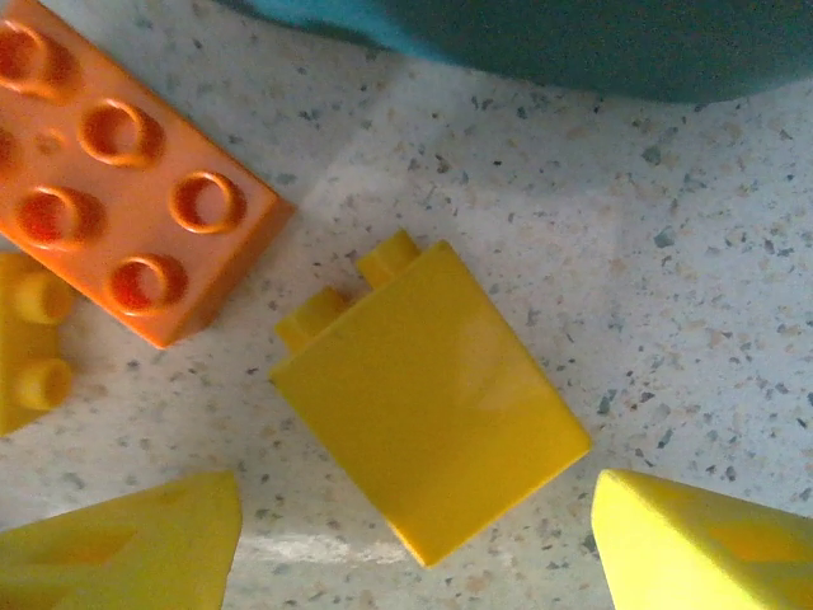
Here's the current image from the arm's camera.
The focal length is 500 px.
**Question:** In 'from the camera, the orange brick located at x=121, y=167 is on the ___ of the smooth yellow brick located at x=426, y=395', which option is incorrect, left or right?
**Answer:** right

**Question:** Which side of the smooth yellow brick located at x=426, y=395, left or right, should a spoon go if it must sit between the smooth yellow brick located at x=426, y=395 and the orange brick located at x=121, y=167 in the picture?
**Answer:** left

